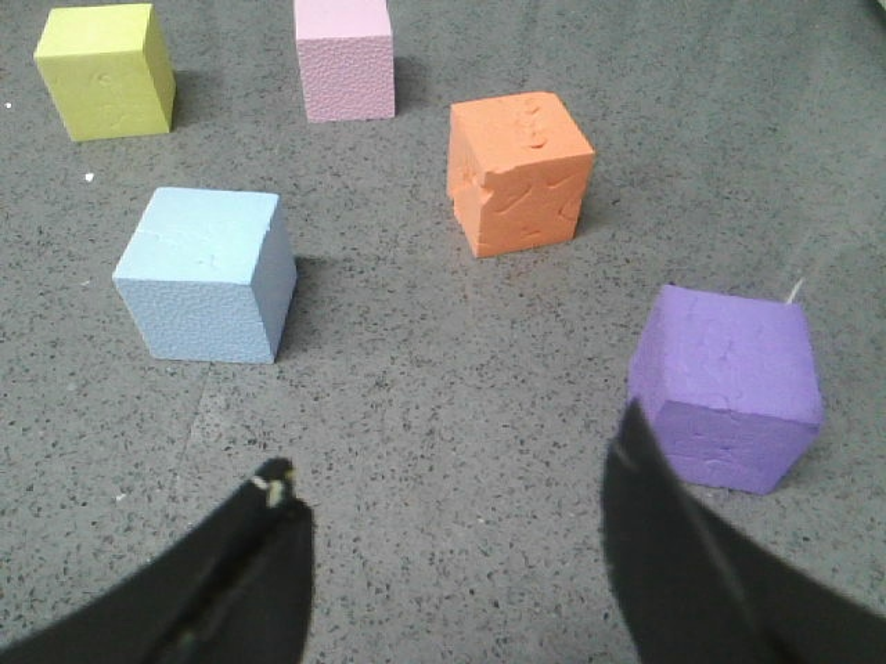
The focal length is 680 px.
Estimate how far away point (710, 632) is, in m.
0.07
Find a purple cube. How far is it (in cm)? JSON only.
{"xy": [724, 383], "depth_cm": 25.9}
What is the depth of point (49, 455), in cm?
30.1
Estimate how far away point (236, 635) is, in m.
0.08
